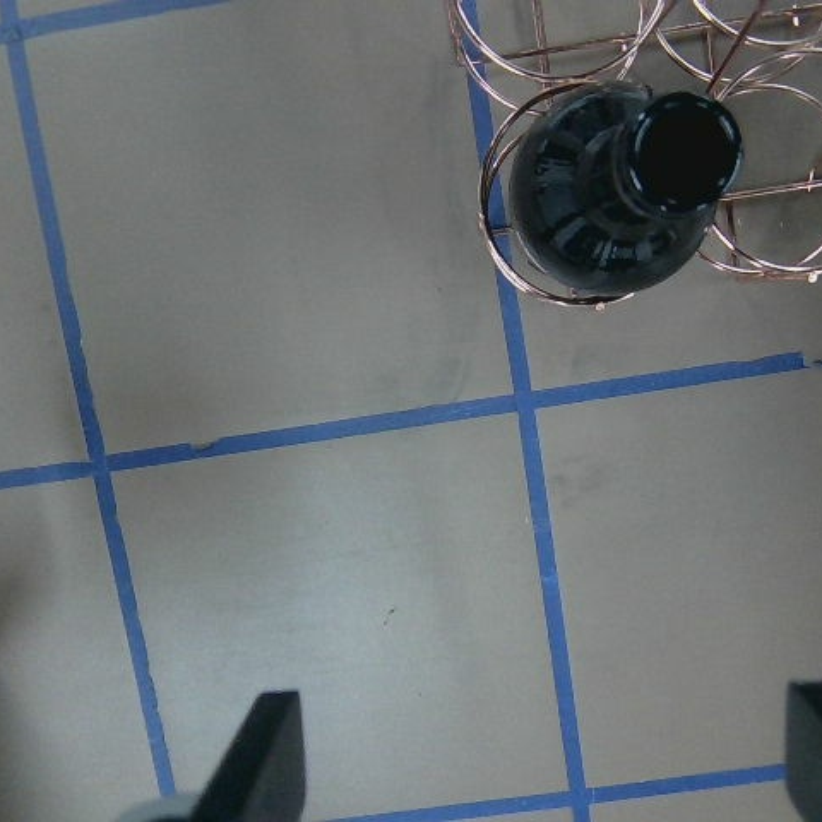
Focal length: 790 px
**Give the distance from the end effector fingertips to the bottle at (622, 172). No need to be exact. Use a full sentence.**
The separation between the fingertips and the bottle at (622, 172) measures 5 inches.

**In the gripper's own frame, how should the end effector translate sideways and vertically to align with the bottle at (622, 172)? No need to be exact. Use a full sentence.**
The in-plane displacement from the gripper axis to the bottle at (622, 172) amounts to 1 inch right and 4 inches up.

